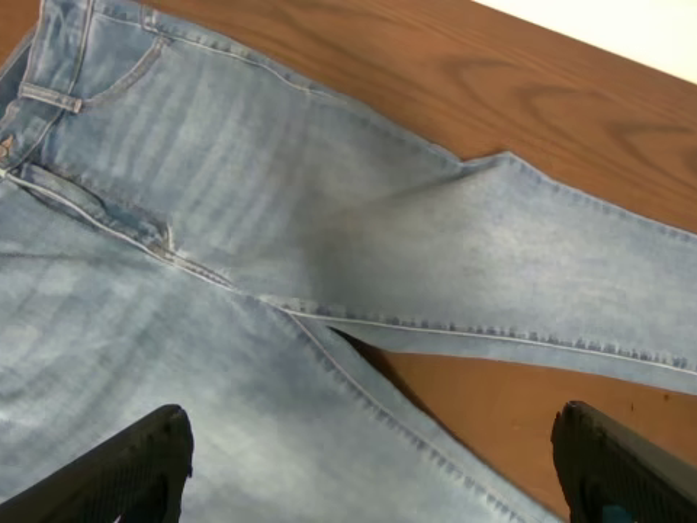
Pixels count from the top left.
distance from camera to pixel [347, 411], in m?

0.391 meters

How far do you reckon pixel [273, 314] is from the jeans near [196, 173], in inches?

5.8 inches

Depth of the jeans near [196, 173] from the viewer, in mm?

433 millimeters

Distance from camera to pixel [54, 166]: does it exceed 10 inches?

yes

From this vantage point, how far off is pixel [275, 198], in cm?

43.4 centimeters

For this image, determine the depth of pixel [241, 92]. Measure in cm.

46.0 centimeters

